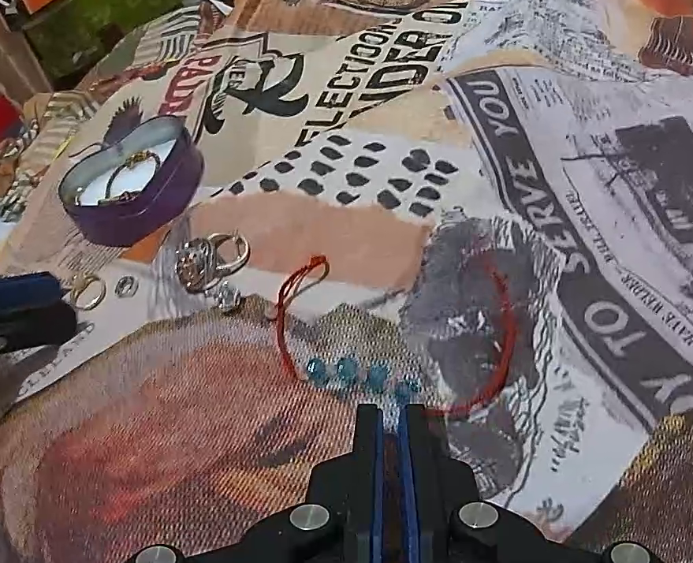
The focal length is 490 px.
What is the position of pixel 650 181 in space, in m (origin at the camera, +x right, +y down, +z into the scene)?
(0.145, -0.050, 0.198)

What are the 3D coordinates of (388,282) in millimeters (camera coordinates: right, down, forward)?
(14, 0, 169)

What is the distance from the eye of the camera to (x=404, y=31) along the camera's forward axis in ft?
1.17

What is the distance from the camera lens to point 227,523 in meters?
0.10

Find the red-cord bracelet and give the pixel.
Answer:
(365,371)

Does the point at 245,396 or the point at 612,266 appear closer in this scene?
the point at 245,396

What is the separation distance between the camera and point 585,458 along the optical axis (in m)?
0.11

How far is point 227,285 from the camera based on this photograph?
0.19 metres

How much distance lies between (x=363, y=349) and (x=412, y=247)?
4.5 centimetres

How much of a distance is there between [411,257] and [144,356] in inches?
4.15

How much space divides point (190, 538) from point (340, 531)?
5.0 cm

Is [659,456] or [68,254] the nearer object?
[659,456]

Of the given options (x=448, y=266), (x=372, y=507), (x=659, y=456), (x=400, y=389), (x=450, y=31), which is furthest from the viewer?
(x=450, y=31)

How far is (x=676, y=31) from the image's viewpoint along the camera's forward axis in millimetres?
379

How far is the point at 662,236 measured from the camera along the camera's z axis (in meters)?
0.18

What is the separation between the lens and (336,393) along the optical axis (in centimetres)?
14.4

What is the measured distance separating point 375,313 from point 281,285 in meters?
0.04

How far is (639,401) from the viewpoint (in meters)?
0.12
